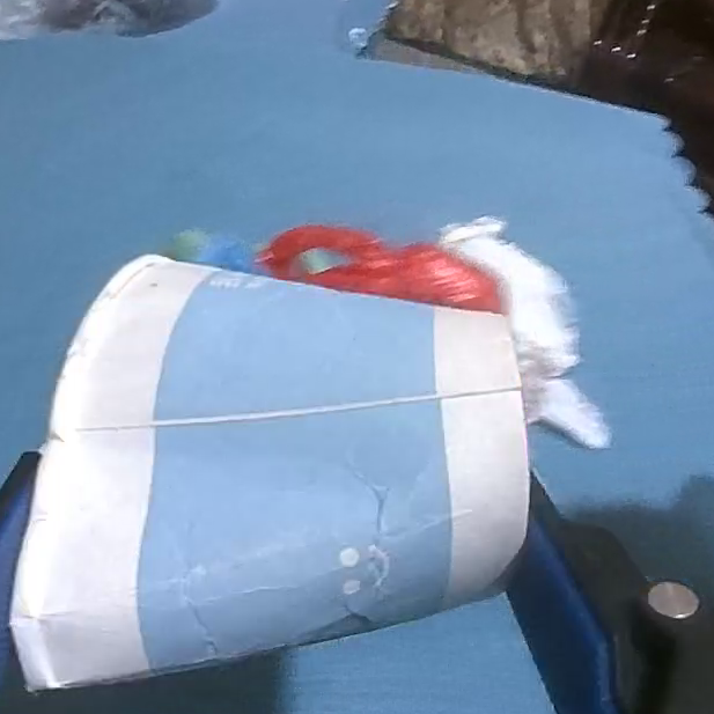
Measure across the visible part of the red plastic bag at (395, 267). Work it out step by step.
True size ≈ 8.1 cm
Edge pixels: (265, 247), (494, 283)
Size in pixels = sqrt((494 - 265)^2 + (283 - 247)^2) = 232 px
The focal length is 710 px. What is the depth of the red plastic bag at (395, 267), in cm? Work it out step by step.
Distance from the camera = focal length * true size / size in pixels = 710 * 8.1 / 232 = 24.8 cm
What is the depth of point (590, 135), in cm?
50.5
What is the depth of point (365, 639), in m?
0.202
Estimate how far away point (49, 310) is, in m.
0.320
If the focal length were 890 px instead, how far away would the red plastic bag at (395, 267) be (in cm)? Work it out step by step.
Distance from the camera = focal length * true size / size in pixels = 890 * 8.1 / 232 = 31.1 cm
